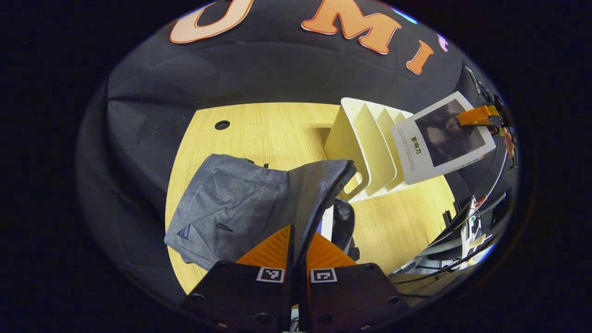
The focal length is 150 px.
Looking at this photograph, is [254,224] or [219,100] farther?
[219,100]

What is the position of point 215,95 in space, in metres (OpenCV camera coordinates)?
(-0.316, -0.332, 0.455)

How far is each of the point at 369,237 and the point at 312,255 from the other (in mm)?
332

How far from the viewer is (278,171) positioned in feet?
1.174

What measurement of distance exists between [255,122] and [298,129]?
160 millimetres

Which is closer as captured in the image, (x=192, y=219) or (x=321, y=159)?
(x=192, y=219)

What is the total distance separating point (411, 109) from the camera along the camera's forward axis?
67.4 centimetres

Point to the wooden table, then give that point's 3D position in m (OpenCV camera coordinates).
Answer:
(263, 133), at (-0.107, -0.137, 0.476)

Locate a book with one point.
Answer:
[327,223]

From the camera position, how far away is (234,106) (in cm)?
53.9

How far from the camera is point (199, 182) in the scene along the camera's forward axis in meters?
0.299

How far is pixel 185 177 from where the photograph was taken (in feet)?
1.110

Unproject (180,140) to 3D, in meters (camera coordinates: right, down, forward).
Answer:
(-0.505, -0.146, 0.493)

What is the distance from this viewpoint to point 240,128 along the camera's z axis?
47.8cm

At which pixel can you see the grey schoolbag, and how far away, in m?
[240, 203], 0.299 m

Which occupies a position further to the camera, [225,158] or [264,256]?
[225,158]

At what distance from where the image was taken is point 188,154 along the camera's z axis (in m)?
0.383

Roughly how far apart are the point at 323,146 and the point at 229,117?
38.2 centimetres

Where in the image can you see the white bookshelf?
(365,148)

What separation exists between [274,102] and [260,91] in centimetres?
9.5

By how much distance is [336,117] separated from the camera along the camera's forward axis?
0.370 m
